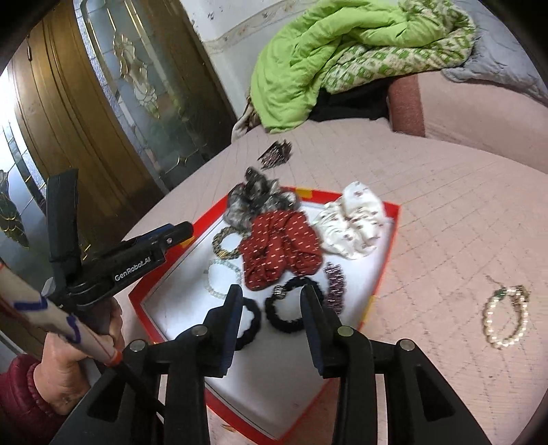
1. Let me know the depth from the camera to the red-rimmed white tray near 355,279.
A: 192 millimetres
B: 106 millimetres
A
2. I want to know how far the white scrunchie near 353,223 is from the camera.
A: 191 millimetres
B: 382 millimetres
A
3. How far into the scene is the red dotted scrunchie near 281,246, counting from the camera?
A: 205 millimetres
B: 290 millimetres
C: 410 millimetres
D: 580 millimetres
A
